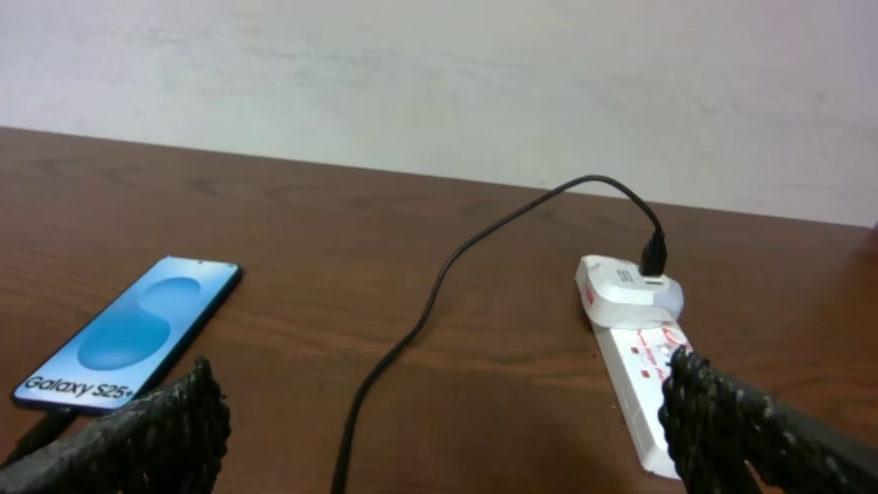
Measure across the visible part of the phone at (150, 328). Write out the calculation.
True size ≈ 15.2 cm
Opposite edges: (61, 407), (225, 262)
Size in the image = √((225 - 61)² + (407 - 262)²) = 219 px
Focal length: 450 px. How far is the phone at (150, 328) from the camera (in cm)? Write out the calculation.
Depth = focal length × true size / size in the image = 450 × 15.2 / 219 = 31.2 cm
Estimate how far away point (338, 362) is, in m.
0.316
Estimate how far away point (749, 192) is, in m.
0.593
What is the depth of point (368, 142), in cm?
60.6
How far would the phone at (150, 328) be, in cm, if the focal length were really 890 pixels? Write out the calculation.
Depth = focal length × true size / size in the image = 890 × 15.2 / 219 = 61.8 cm
